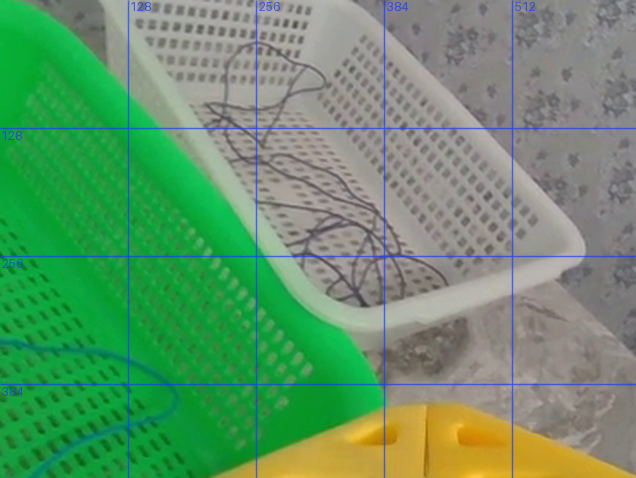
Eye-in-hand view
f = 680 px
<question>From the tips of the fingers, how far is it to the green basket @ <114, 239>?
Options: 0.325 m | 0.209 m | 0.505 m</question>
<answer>0.325 m</answer>
